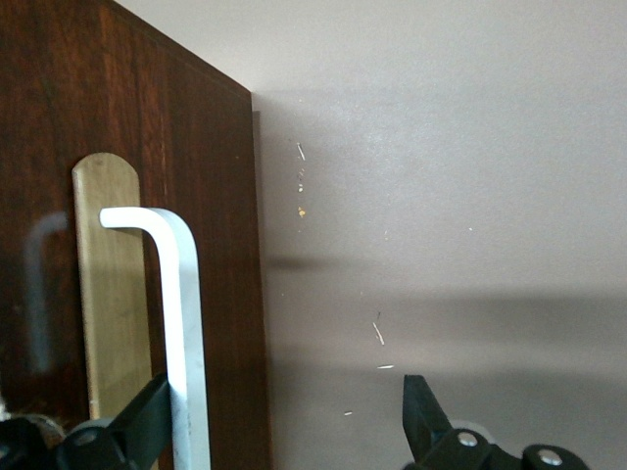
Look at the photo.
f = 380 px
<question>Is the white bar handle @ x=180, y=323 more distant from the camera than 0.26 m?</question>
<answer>no</answer>
